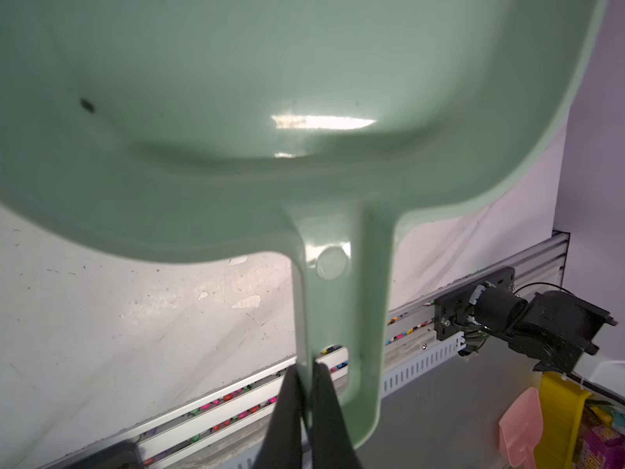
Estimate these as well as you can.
Q1. Of the surface at (x=401, y=208) and the surface at (x=461, y=367), which is a longer way from the camera?
A1. In this photo, of the surface at (x=401, y=208) and the surface at (x=461, y=367), the more distant one is the surface at (x=461, y=367).

Q2. Give me the range from the camera to the surface at (x=561, y=85).
A2. The surface at (x=561, y=85) is at a depth of 68mm.

Q3. Is the gap between the camera and the surface at (x=361, y=227) smaller than 40mm? Return a boolean.
A3. False

Q4. Please tell me whether the surface at (x=149, y=382) or the surface at (x=586, y=268) is farther from the camera.
A4. Of the surface at (x=149, y=382) and the surface at (x=586, y=268), the one with the larger depth is the surface at (x=586, y=268).

Q5. Camera-to-surface at (x=528, y=440) range?
A5. The picture puts the surface at (x=528, y=440) at a depth of 645mm.

